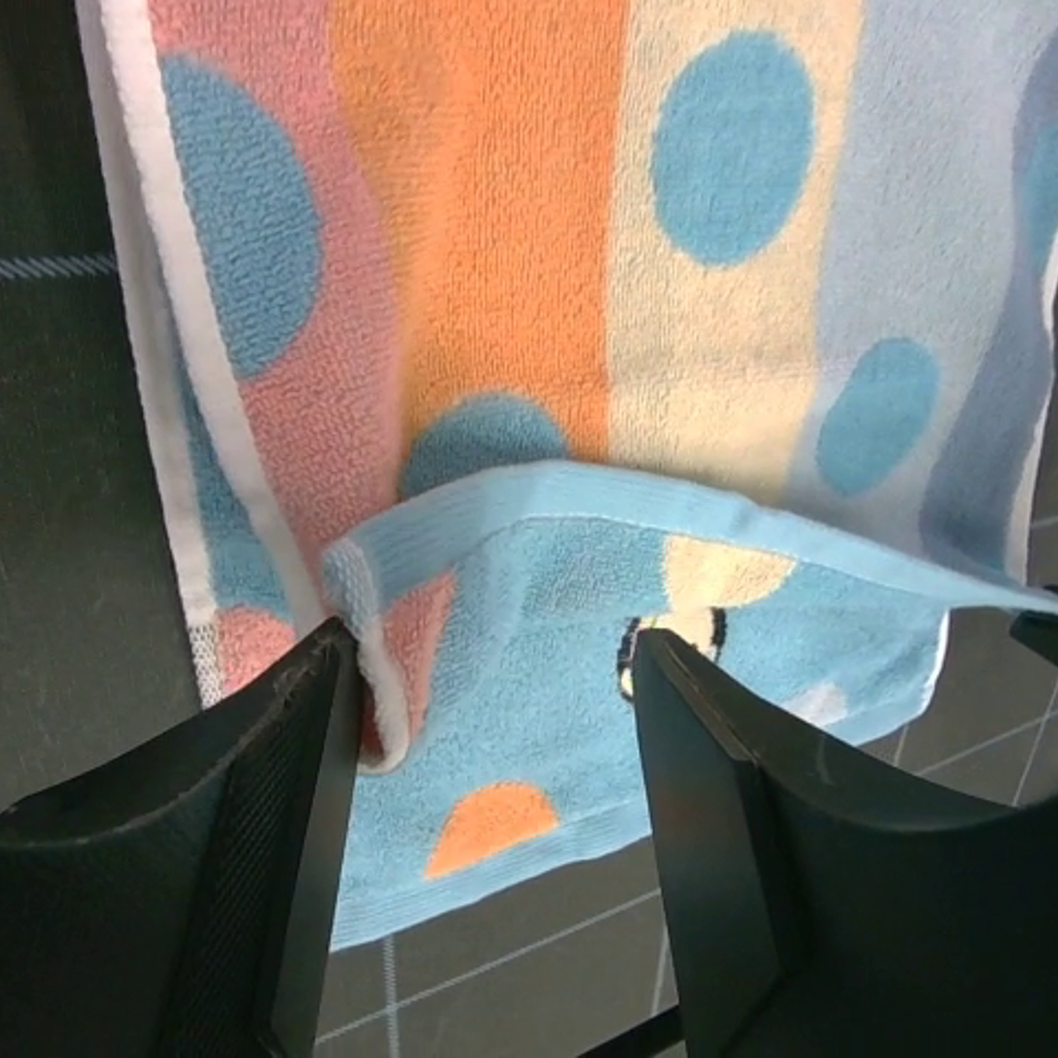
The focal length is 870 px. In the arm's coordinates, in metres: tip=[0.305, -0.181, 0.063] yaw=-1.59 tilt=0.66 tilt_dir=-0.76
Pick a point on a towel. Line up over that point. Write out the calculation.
Towel: pixel (567, 325)
Spot straight below the gripper: (421, 564)
Error right in the image ≈ 0.039 m
Error up in the image ≈ 0.043 m
Image right, in the arm's axes = (cos(yaw), sin(yaw)) = (cos(-1.59), sin(-1.59)) = (-0.019, -1.000)
Image up, in the arm's axes = (-sin(yaw), cos(yaw)) = (1.000, -0.019)
Move = error right · image right + error up · image up = 0.039 · (-0.019, -1.000) + 0.043 · (1.000, -0.019) = (0.042, -0.040) m
New position = tip + move = (0.305, -0.181) + (0.042, -0.040) = (0.347, -0.221) m
Length of the move = √(0.042² + (-0.040)²) = 0.058 m
Lined up already (within 0.02 m)? 0.058 ≥ 0.02, so no
